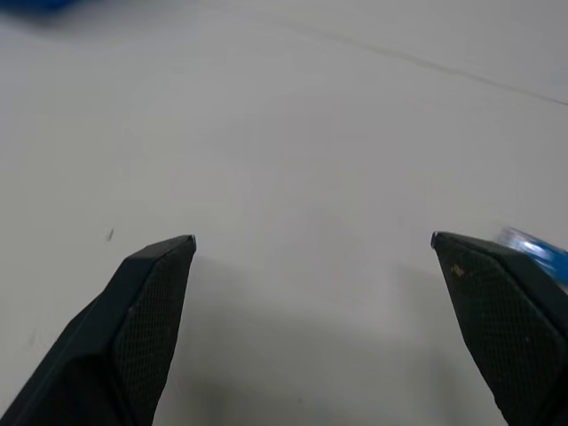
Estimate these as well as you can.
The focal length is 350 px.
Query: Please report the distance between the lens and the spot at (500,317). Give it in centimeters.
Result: About 7.0 cm.
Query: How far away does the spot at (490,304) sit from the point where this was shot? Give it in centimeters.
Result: About 7.3 cm.
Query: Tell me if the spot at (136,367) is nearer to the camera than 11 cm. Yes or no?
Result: Yes.
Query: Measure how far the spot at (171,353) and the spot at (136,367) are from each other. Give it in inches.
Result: About 0.7 in.
